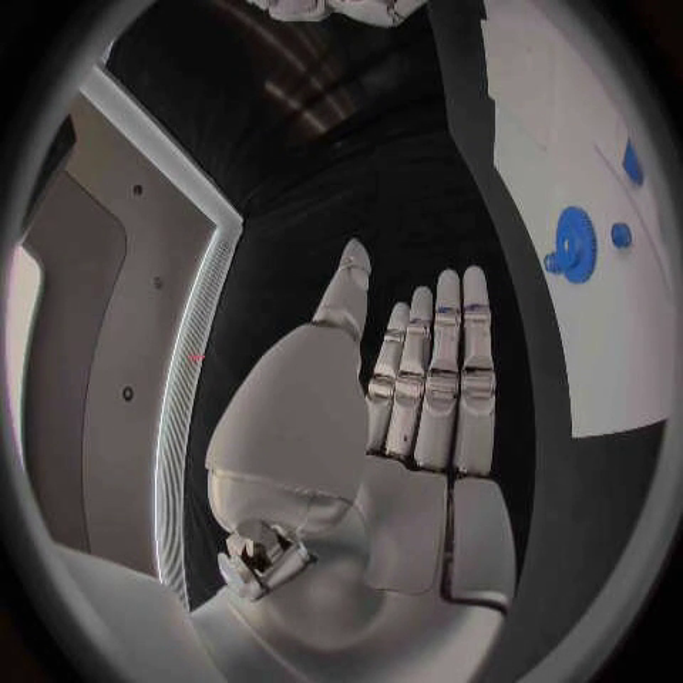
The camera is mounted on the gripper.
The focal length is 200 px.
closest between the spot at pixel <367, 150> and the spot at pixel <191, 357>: the spot at pixel <367, 150>
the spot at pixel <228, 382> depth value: 108.2 centimeters
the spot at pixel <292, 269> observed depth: 105.3 centimeters
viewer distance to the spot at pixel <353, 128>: 93.1 centimeters
